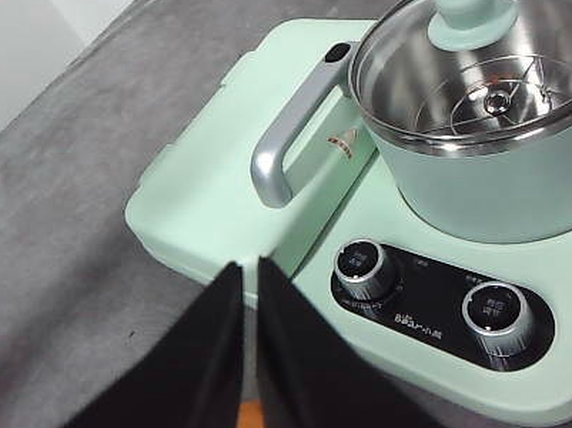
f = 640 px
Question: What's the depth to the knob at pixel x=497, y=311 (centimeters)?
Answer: 33.8 centimeters

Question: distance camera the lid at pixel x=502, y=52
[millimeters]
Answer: 352 millimeters

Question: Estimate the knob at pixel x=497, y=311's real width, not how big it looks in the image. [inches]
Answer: 1.2 inches

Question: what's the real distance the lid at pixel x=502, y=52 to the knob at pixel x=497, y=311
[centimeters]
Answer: 13.9 centimeters

